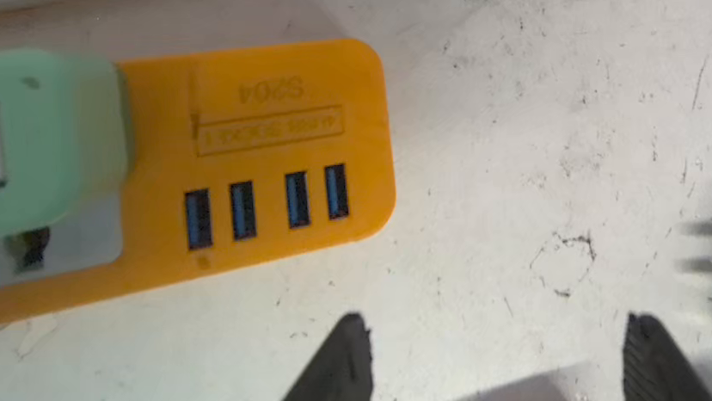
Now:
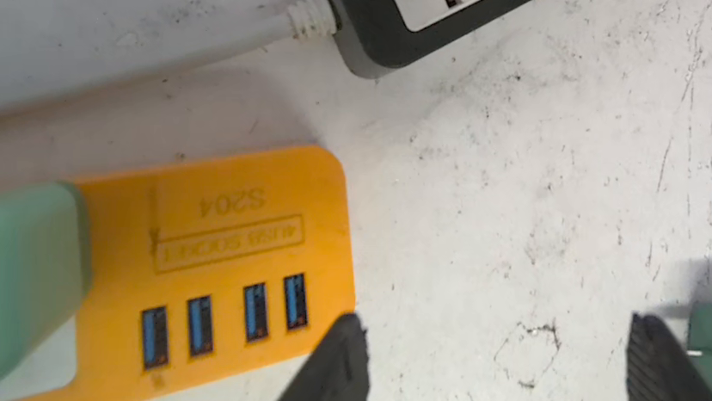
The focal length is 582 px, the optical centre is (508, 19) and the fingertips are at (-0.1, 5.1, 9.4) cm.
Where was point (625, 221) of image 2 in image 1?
[660, 138]
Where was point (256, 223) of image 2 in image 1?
[296, 111]
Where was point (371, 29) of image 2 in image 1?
out of view
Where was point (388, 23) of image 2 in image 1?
out of view
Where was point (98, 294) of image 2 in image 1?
[141, 174]
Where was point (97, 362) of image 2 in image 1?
[142, 241]
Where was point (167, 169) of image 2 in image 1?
[206, 53]
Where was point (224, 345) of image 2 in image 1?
[267, 230]
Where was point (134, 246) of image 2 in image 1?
[175, 128]
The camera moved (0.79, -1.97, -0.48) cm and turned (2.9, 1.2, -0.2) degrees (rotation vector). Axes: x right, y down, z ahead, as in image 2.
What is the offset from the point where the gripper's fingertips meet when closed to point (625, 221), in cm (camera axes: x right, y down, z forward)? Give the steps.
In image 1: (660, 138)
Lens distortion: small, but non-square pixels can throw off triangulation
Depth ≈ 22.9 cm
Right of the camera ≈ 4.6 cm
Down from the camera ≈ 7.5 cm
Offset = (right, down, depth) - fingertips = (4.6, 7.5, 22.9) - (-0.1, 5.1, 9.4) = (4.7, 2.4, 13.5) cm
Would closing now pinch that exact spot? no
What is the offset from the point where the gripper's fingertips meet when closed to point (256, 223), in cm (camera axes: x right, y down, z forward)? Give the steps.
In image 1: (296, 111)
Lens distortion: small, but non-square pixels can throw off triangulation
Depth ≈ 14.8 cm
Right of the camera ≈ -6.4 cm
Down from the camera ≈ 4.9 cm
Offset = (right, down, depth) - fingertips = (-6.4, 4.9, 14.8) - (-0.1, 5.1, 9.4) = (-6.3, -0.2, 5.4) cm
Would closing now pinch that exact spot? no
